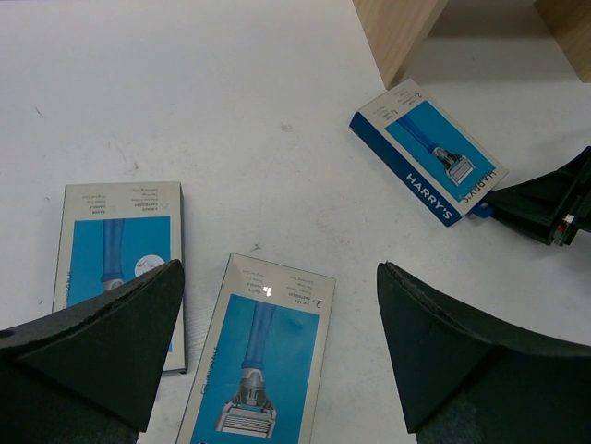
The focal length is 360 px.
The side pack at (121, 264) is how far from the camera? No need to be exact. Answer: 34 centimeters
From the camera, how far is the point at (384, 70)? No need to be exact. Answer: 53 centimeters
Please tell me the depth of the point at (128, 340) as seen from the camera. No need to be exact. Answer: 10 centimeters
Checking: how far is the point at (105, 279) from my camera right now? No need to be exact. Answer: 33 centimeters
